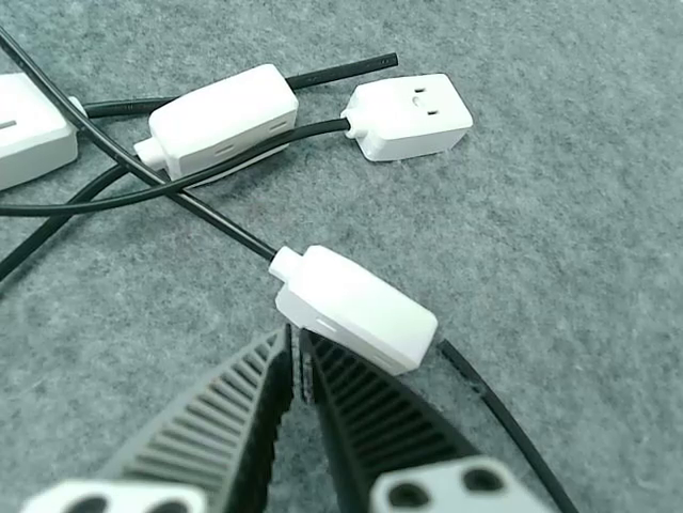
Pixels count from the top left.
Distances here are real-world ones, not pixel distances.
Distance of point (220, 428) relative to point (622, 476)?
7.1 inches
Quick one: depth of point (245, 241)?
6.6 inches
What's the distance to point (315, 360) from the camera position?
4.6 inches
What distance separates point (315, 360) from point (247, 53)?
6.0 inches
